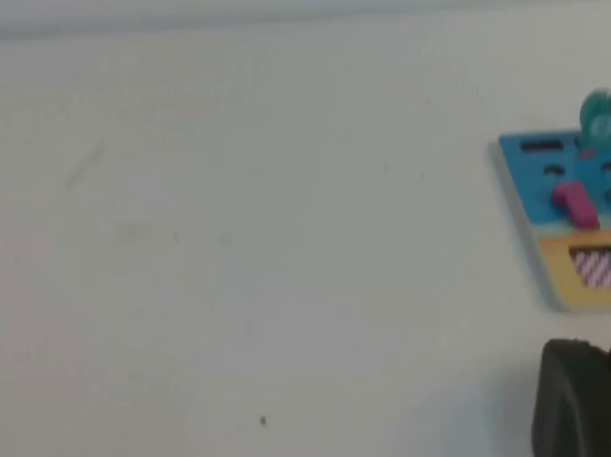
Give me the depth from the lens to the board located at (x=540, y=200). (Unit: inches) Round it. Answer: 16in.
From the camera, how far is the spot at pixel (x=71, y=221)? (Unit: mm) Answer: 436mm.
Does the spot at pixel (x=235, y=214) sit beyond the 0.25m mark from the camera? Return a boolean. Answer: True
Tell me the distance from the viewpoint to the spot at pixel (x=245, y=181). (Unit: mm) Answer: 462mm.
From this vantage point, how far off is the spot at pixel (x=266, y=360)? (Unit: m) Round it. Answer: 0.32m.
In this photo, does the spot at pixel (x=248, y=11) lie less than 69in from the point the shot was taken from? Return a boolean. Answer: True
